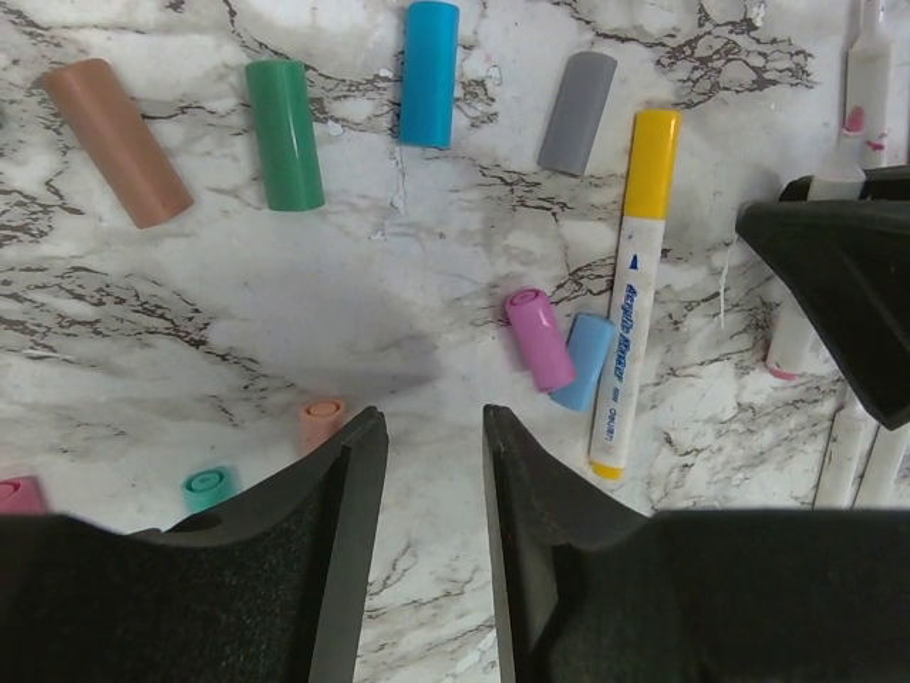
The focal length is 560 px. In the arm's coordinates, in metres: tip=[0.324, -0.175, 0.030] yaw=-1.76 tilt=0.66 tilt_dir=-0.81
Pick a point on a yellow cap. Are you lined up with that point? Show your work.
Yellow cap: at (649, 184)
Spot straight below the gripper: (411, 394)
Gap right in the picture ≈ 0.071 m
Gap up in the picture ≈ 0.057 m
Picture right, in the arm's axes = (cos(yaw), sin(yaw)) = (cos(-1.76), sin(-1.76)) = (-0.188, -0.982)
Picture up, in the arm's axes = (-sin(yaw), cos(yaw)) = (0.982, -0.188)
Move = gap right × picture right + gap up × picture up = 0.071 × (-0.188, -0.982) + 0.057 × (0.982, -0.188) = (0.043, -0.080) m
Target = tip + move = (0.324, -0.175) + (0.043, -0.080) = (0.367, -0.255) m
Length of the move = √(0.043² + (-0.080)²) = 0.091 m
Lined up (within 0.02 m)? 0.091 ≥ 0.02, so no
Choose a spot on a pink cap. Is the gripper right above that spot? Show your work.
Pink cap: at (529, 309)
Spot straight below the gripper: (411, 394)
Gap right in the picture ≈ 0.033 m
Gap up in the picture ≈ 0.025 m
Picture right, in the arm's axes = (cos(yaw), sin(yaw)) = (cos(-1.76), sin(-1.76)) = (-0.188, -0.982)
Picture up, in the arm's axes = (-sin(yaw), cos(yaw)) = (0.982, -0.188)
Move = gap right × picture right + gap up × picture up = 0.033 × (-0.188, -0.982) + 0.025 × (0.982, -0.188) = (0.018, -0.037) m
Target = tip + move = (0.324, -0.175) + (0.018, -0.037) = (0.342, -0.212) m
Length of the move = √(0.018² + (-0.037)²) = 0.041 m
Lined up (within 0.02 m)? 0.041 ≥ 0.02, so no
